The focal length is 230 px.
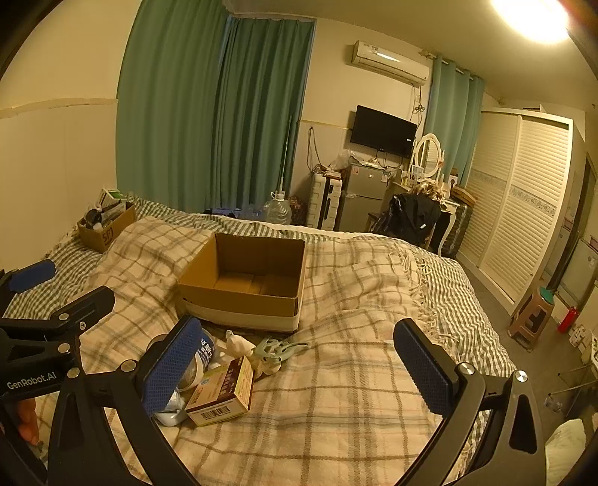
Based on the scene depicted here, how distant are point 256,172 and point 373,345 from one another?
7.937 ft

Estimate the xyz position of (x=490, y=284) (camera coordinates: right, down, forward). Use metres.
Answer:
(2.096, 0.372, 1.859)

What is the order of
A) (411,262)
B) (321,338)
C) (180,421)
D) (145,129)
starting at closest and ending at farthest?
(180,421) → (321,338) → (411,262) → (145,129)

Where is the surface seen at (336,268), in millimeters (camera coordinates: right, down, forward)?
(95, 44, 569)

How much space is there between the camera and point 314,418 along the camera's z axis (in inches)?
7.57

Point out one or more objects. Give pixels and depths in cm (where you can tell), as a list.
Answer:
- stool (533, 316)
- crumpled white tissue (239, 346): 32.0 cm
- smaller cardboard box (109, 229): 56.7 cm
- pale green clip (279, 350): 32.3 cm
- medicine box (221, 393): 21.2 cm

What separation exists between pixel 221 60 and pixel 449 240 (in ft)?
10.852

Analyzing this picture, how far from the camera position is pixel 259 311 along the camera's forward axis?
0.374 metres

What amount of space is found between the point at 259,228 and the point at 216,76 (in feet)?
7.103

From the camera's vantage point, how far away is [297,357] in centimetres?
30.8

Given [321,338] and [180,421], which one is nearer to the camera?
[180,421]

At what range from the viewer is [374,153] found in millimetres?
2291

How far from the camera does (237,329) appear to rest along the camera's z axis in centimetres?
40.4

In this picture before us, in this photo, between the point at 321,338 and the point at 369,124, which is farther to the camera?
the point at 369,124

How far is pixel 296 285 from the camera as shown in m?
0.535

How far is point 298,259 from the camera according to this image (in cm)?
53.1

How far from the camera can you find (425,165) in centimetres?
226.8

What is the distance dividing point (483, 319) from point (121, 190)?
5.278 feet
